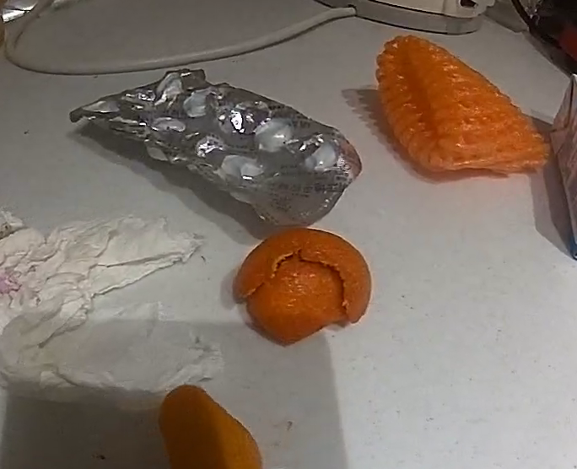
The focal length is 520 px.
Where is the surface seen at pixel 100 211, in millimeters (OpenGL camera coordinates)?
(-69, 10, -186)

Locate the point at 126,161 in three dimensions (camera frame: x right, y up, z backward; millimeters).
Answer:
(-66, 32, -208)

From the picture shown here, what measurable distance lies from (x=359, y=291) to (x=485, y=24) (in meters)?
0.34

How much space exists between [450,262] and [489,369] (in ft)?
0.14

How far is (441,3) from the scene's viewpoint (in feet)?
1.08

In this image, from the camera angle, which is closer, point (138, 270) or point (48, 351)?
point (48, 351)

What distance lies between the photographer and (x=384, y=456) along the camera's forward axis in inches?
5.08

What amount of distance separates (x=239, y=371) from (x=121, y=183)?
0.10m

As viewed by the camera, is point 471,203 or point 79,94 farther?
point 79,94

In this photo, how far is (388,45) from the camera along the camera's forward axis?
0.23 metres

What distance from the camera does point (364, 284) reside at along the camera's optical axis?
0.15m

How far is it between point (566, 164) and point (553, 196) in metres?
0.02

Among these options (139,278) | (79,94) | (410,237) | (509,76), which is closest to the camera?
(139,278)

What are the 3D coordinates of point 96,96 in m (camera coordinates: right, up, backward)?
(-0.093, 0.074, -0.247)

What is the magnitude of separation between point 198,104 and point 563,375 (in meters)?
0.18

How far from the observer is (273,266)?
0.471 ft

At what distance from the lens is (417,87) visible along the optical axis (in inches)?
8.40

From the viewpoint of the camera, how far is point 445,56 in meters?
0.21

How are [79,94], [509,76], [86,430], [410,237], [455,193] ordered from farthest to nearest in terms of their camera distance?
[509,76] > [79,94] > [455,193] > [410,237] > [86,430]

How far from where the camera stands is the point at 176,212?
0.616 feet

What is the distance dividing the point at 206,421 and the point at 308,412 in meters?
0.04

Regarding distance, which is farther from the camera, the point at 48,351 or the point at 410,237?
the point at 410,237

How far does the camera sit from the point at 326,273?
0.481ft
